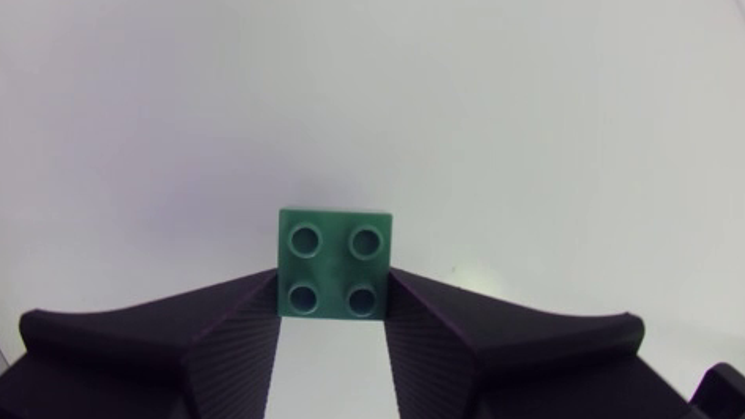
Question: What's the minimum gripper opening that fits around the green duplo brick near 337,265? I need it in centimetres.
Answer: 3.2 cm

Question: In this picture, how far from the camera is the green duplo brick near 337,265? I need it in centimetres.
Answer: 9.9 cm

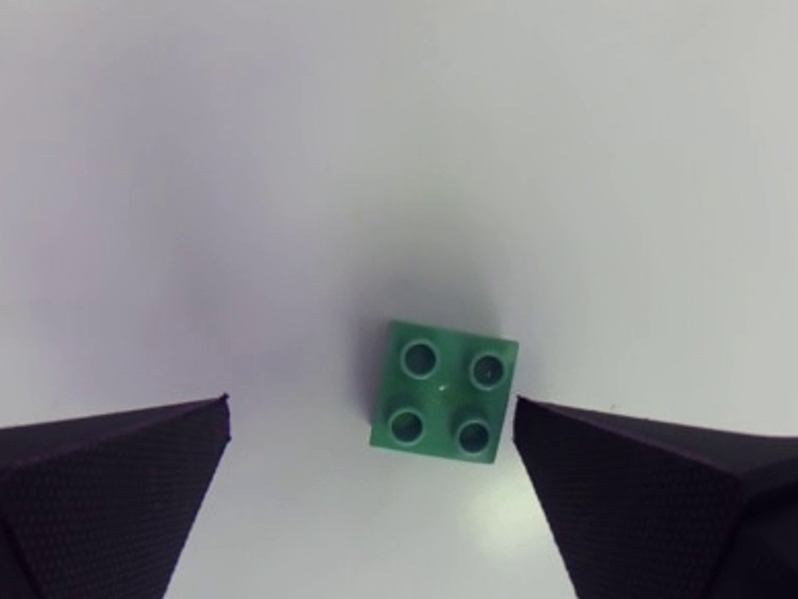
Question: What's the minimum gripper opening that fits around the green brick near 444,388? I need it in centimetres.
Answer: 3.3 cm

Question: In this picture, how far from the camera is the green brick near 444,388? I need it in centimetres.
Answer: 11.6 cm

